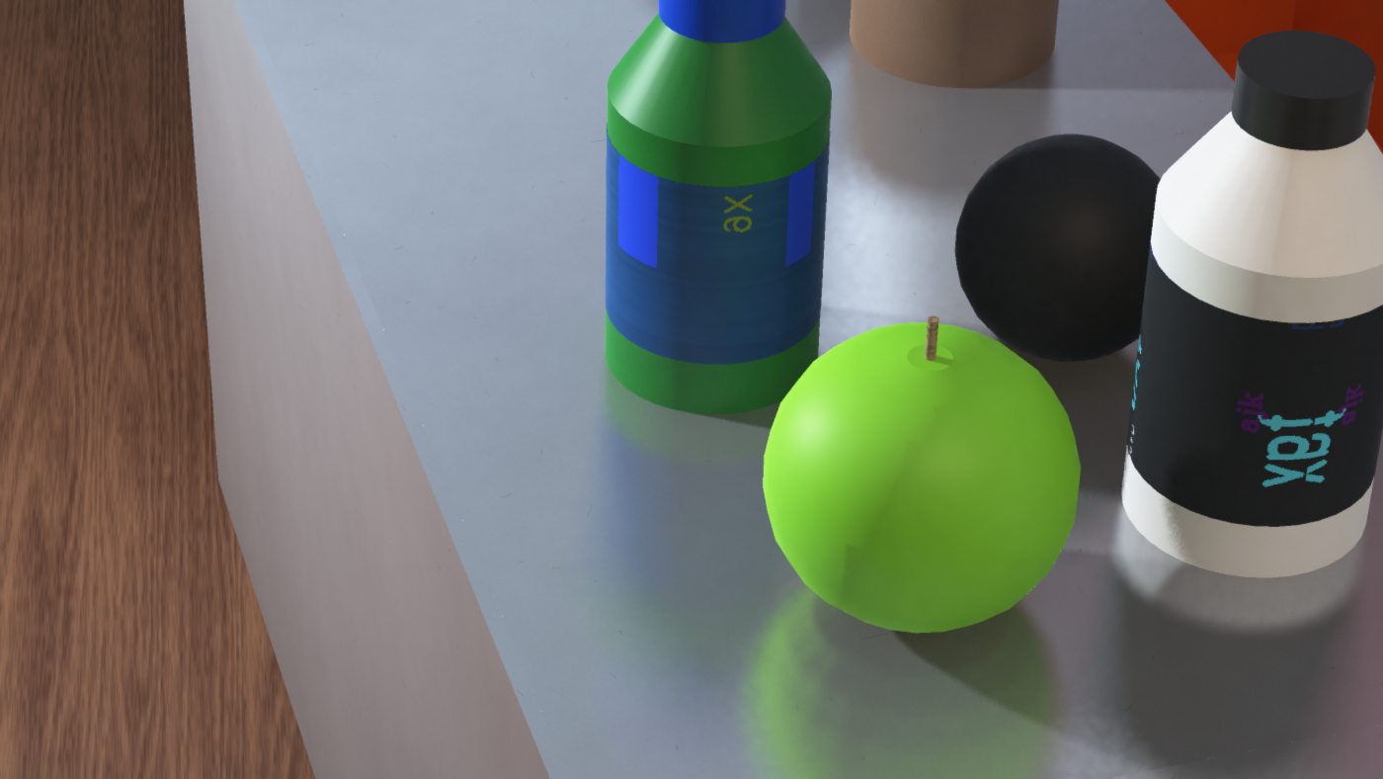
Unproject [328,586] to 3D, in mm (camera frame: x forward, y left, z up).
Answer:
(1005, 107, -58)

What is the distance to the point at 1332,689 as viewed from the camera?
762 millimetres

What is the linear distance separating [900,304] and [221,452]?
15.46 inches

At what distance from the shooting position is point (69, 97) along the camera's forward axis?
1445 millimetres

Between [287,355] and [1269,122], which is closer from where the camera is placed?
[1269,122]

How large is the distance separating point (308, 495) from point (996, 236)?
0.270 meters

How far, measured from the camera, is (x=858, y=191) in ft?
3.045

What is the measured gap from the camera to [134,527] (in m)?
1.205

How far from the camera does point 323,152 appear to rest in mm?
938

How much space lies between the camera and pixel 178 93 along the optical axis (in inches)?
57.06

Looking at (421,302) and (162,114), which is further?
(162,114)

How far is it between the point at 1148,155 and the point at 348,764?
29.9 centimetres

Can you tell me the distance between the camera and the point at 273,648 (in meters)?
1.152

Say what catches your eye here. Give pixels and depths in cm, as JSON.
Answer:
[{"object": "ball", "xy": [1059, 246], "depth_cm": 82.7}]

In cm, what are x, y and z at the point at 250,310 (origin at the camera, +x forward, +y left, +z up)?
(107.6, 13.9, 2.5)

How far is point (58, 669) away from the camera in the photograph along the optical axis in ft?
3.742

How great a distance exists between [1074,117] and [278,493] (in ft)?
0.942

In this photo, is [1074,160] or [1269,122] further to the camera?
[1074,160]
